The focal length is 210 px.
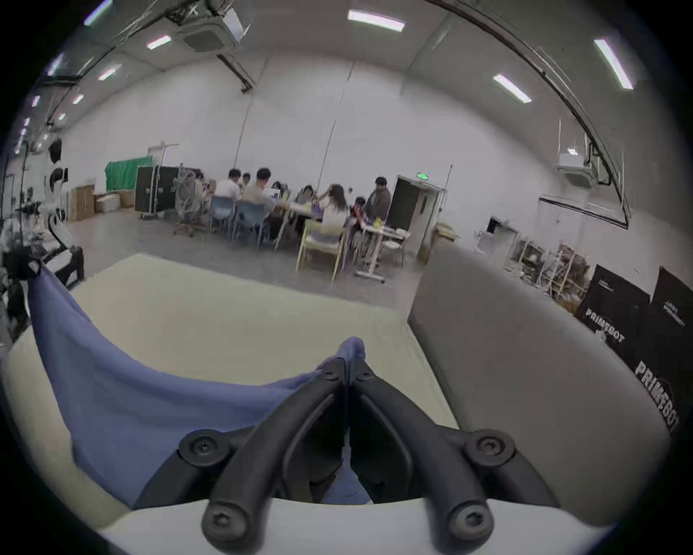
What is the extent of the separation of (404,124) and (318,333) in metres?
6.273

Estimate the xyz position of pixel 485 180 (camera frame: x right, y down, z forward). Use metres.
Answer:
(4.683, -3.286, 5.398)

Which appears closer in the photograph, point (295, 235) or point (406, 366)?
point (406, 366)

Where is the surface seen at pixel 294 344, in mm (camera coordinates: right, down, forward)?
(-208, 268, 783)

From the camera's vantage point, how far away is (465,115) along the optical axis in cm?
448.3

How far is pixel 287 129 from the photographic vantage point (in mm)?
4567

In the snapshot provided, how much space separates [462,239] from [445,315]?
21.481 ft

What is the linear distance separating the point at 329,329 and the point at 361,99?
6274 mm

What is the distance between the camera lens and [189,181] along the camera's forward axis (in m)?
2.515

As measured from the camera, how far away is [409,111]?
4.523m

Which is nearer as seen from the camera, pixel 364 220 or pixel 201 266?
pixel 201 266

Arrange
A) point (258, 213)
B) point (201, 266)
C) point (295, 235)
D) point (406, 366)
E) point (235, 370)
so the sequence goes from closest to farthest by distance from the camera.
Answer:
point (235, 370)
point (406, 366)
point (201, 266)
point (258, 213)
point (295, 235)

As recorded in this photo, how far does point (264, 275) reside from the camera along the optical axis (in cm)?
242.0

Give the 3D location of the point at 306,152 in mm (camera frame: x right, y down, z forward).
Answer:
(-1092, -3423, 4874)

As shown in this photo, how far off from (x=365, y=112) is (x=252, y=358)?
20.670 ft

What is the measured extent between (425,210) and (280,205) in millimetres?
4877

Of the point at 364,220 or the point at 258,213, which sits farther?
the point at 364,220

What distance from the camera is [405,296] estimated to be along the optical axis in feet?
9.662

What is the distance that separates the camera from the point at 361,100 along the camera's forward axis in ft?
14.313

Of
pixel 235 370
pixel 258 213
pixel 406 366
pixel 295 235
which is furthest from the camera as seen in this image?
pixel 295 235

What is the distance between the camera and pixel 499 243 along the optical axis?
6.985 m

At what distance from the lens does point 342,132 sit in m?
4.731

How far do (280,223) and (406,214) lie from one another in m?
4.640
